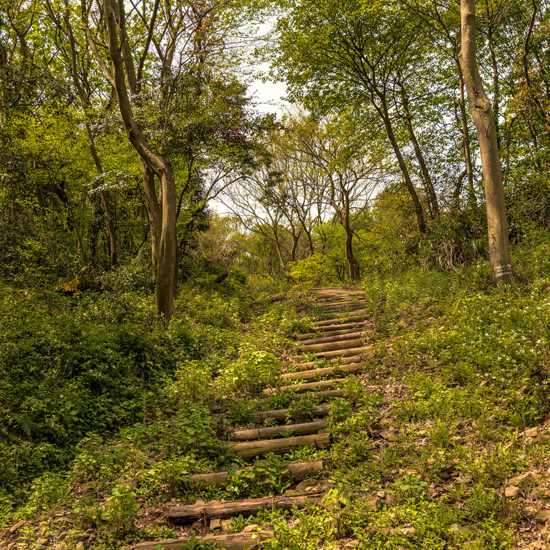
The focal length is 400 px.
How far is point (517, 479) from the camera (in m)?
3.275
